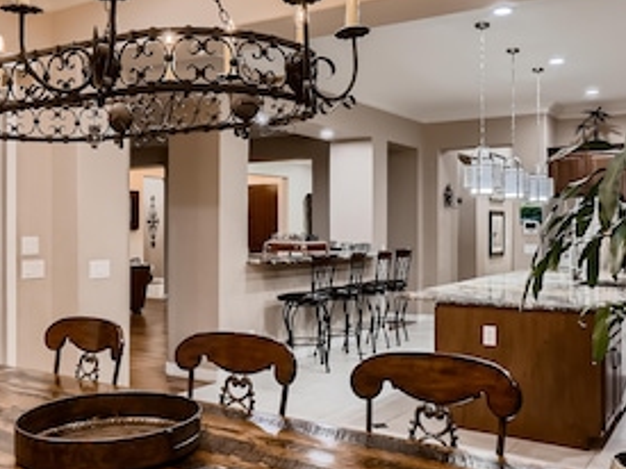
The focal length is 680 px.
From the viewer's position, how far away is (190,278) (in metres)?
6.08

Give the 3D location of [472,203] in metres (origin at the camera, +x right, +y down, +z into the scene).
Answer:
(2.60, -0.51, 10.93)

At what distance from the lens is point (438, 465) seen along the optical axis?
1787mm

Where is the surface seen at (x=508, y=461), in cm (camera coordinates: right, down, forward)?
(53, 60, 182)

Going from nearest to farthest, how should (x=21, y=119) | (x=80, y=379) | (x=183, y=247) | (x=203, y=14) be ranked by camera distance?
(x=80, y=379) → (x=203, y=14) → (x=21, y=119) → (x=183, y=247)

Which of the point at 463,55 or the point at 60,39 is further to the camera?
the point at 463,55

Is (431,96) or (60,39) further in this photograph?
(431,96)

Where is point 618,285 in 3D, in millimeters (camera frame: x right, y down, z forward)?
(2172, 359, 4782)

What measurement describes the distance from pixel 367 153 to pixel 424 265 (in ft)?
6.34

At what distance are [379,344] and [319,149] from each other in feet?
11.3

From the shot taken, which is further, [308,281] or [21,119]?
[308,281]

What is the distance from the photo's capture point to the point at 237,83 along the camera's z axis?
5.84 ft

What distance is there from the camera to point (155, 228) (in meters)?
14.1

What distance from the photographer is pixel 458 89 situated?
7.81 meters

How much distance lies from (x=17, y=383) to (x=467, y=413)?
9.32 ft

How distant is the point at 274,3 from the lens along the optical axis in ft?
11.2

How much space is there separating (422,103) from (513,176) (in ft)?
7.78

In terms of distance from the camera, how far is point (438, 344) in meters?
4.47

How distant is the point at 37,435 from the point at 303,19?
1.33 metres

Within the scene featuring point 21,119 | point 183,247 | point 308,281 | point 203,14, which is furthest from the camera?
point 308,281

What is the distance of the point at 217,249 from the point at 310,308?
6.19ft

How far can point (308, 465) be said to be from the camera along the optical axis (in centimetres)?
178

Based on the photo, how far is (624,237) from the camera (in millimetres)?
2526
